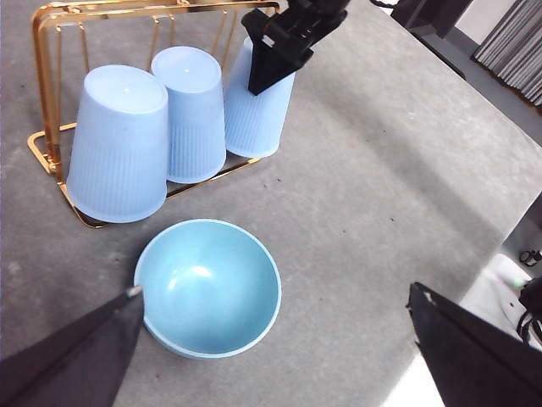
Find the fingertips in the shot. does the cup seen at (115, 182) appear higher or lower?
higher
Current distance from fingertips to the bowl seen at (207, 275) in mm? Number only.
253
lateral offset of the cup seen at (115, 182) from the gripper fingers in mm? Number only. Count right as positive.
-127
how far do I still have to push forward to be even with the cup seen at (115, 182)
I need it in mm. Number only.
181
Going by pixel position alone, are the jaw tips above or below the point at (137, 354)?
above
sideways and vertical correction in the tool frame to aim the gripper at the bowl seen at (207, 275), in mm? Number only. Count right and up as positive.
[-67, -120]
